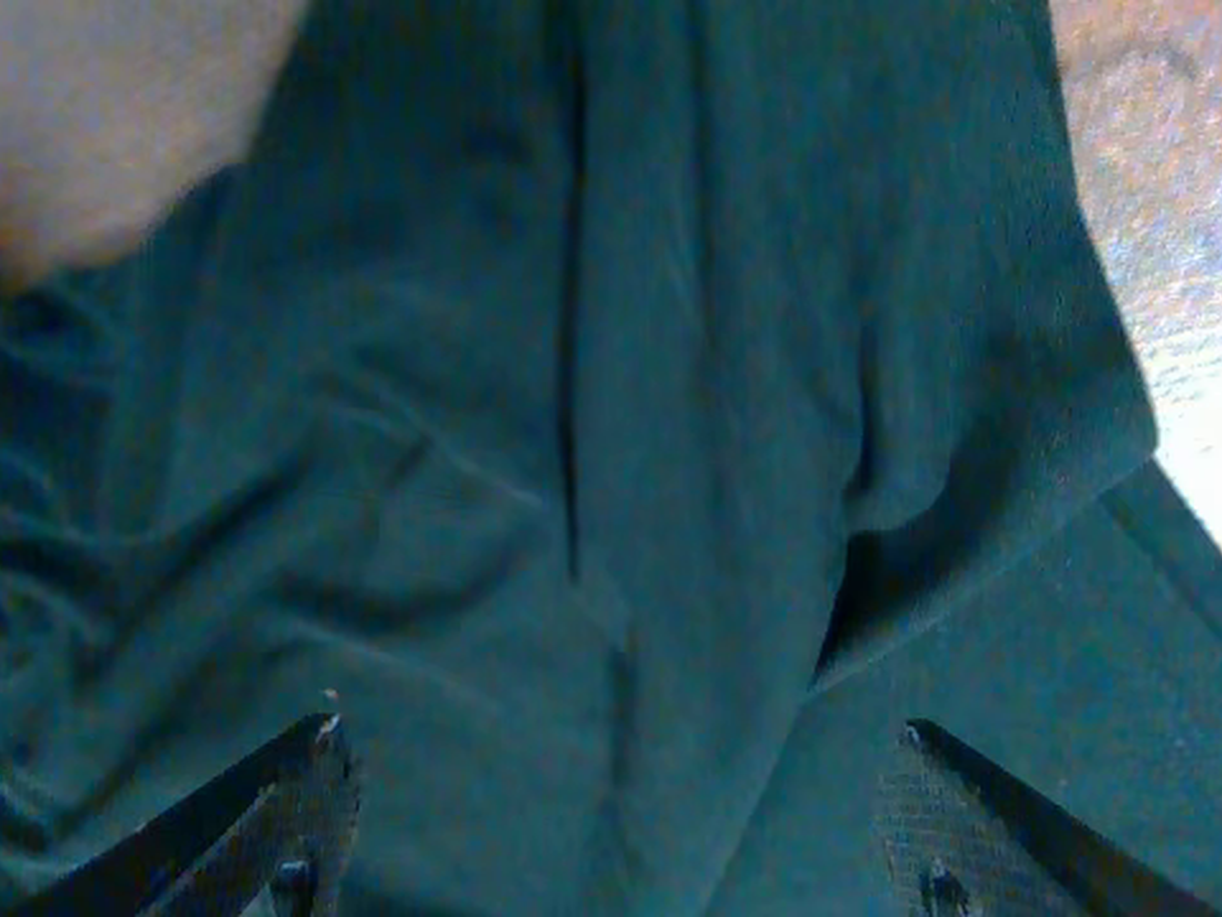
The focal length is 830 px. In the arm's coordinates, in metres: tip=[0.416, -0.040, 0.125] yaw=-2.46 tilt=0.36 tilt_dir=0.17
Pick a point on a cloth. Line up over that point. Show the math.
Cloth: pixel (571, 383)
Spot straight below the gripper: (779, 468)
Error right in the image ~ -0.059 m
Error up in the image ~ 0.019 m
Image right, in the arm's axes = (cos(yaw), sin(yaw)) = (cos(-2.46), sin(-2.46)) = (-0.777, -0.630)
Image up, in the arm's axes = (-sin(yaw), cos(yaw)) = (0.630, -0.777)
Move = error right * image right + error up * image up = -0.059 * (-0.777, -0.630) + 0.019 * (0.630, -0.777) = (0.058, 0.022) m
Goal = tip + move = (0.416, -0.040) + (0.058, 0.022) = (0.474, -0.018) m
Length of the move = sqrt(0.058**2 + 0.022**2) = 0.062 m
Lined up to begin with (within 0.02 m)? 0.062 >= 0.02, so no
